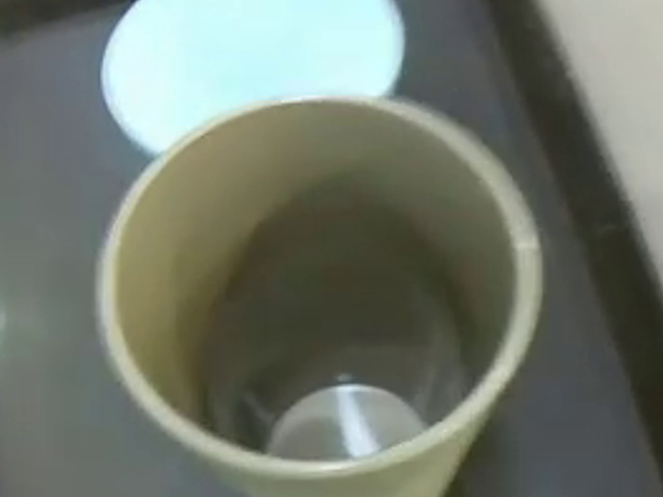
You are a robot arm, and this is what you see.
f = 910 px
**Estimate the camera's range to the surface at column 548, row 352.**
335 mm

**For the surface at column 252, row 176 and the surface at column 187, row 48, whose distance to the camera is larger?**
The surface at column 187, row 48

**How far from the camera would you say the surface at column 468, row 146 is?**
194 mm

**Between the surface at column 661, row 189 and the surface at column 503, row 488, which is nearer the lens?**
The surface at column 503, row 488

**distance camera the surface at column 99, row 450**
330 mm

